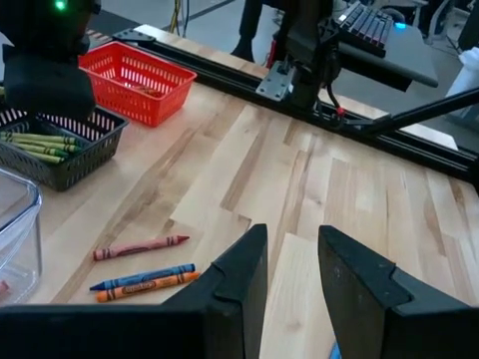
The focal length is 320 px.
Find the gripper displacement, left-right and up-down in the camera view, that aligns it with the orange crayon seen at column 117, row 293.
left: 14.0 cm, then down: 13.2 cm

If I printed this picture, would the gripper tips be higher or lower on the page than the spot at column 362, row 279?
higher

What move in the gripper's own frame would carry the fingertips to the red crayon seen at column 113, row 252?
left: 15.7 cm, then down: 11.4 cm, then forward: 17.0 cm

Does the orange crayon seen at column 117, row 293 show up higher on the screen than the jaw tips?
no

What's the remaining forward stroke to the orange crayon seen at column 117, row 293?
13.4 cm

